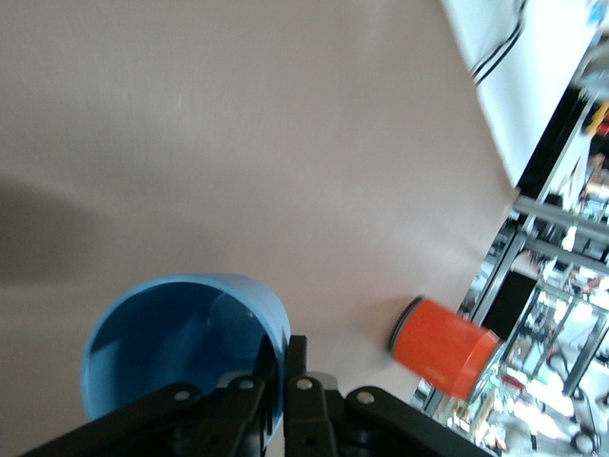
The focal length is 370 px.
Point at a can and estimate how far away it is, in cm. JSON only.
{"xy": [442, 347], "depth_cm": 78.8}
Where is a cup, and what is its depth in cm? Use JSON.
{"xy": [182, 352], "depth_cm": 19.6}
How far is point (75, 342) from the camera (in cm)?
29.7
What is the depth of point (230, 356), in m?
0.226
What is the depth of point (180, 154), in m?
0.300
